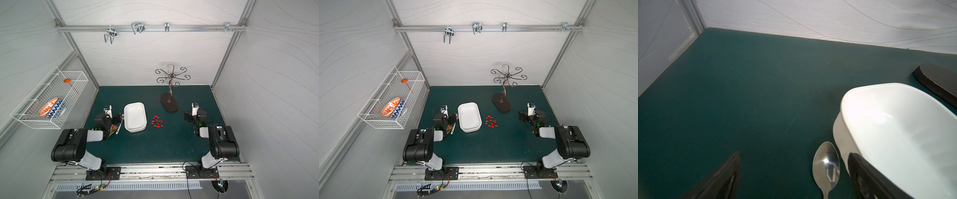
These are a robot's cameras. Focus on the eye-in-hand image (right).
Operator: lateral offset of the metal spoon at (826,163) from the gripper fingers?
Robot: Right 3.9 centimeters.
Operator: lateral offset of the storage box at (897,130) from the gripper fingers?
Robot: Right 18.4 centimeters.
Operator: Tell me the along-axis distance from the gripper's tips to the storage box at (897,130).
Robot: Around 9.3 centimeters.
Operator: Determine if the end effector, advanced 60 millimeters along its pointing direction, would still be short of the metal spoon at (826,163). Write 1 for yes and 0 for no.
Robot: 0
